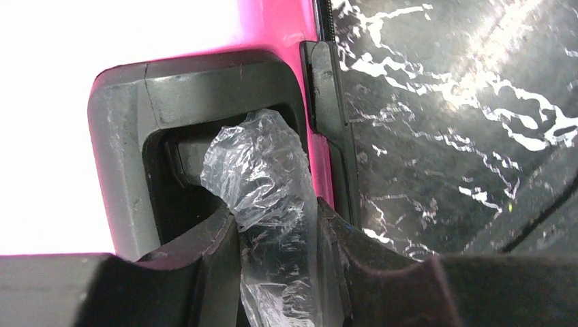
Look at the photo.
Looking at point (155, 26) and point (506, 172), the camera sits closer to point (155, 26).
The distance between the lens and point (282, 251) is 12.5 cm.
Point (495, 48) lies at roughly 24.3 cm from the camera.
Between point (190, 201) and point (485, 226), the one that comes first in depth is point (190, 201).
